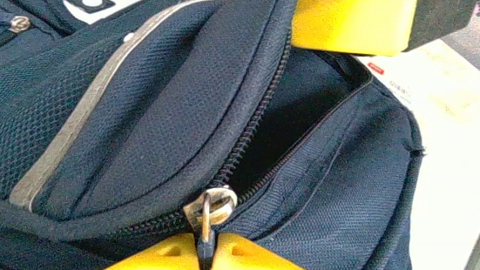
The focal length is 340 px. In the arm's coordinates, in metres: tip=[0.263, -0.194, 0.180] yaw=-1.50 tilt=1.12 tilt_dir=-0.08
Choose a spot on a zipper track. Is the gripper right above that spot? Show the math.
Zipper track: pixel (169, 222)
Going straight down, the gripper lands at: (204, 254)
Gap right in the picture ≈ -0.013 m
Gap up in the picture ≈ 0.003 m
Picture right, in the arm's axes = (cos(yaw), sin(yaw)) = (cos(-1.50), sin(-1.50)) = (0.071, -0.997)
Picture up, in the arm's axes = (-sin(yaw), cos(yaw)) = (0.997, 0.071)
Move = gap right × picture right + gap up × picture up = -0.013 × (0.071, -0.997) + 0.003 × (0.997, 0.071) = (0.002, 0.013) m
New position = tip + move = (0.263, -0.194) + (0.002, 0.013) = (0.265, -0.181) m
Distance to move = √(0.002² + 0.013²) = 0.013 m
Lined up (within 0.02 m)? 0.013 < 0.02, so yes
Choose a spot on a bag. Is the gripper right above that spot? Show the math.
Bag: pixel (113, 80)
Going straight down, the gripper lands at: (204, 254)
Gap right in the picture ≈ -0.033 m
Gap up in the picture ≈ 0.044 m
Picture right, in the arm's axes = (cos(yaw), sin(yaw)) = (cos(-1.50), sin(-1.50)) = (0.071, -0.997)
Picture up, in the arm's axes = (-sin(yaw), cos(yaw)) = (0.997, 0.071)
Move = gap right × picture right + gap up × picture up = -0.033 × (0.071, -0.997) + 0.044 × (0.997, 0.071) = (0.042, 0.036) m
New position = tip + move = (0.263, -0.194) + (0.042, 0.036) = (0.305, -0.158) m
Distance to move = √(0.042² + 0.036²) = 0.055 m
Lined up (within 0.02 m)? 0.055 ≥ 0.02, so no
